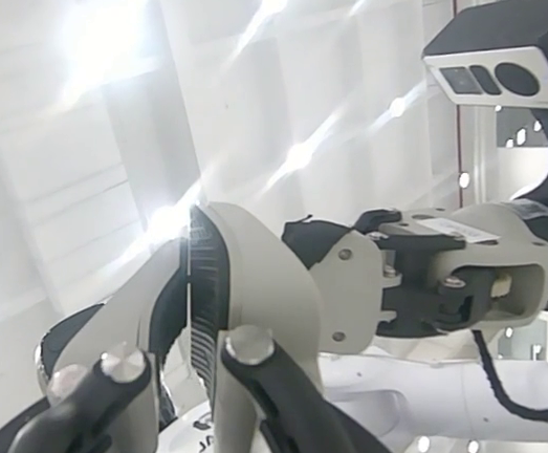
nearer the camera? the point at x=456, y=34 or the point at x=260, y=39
the point at x=456, y=34

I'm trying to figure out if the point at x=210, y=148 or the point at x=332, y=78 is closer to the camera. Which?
the point at x=210, y=148

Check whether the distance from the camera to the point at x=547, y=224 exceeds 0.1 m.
yes

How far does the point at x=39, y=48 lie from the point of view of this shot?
3.75 m

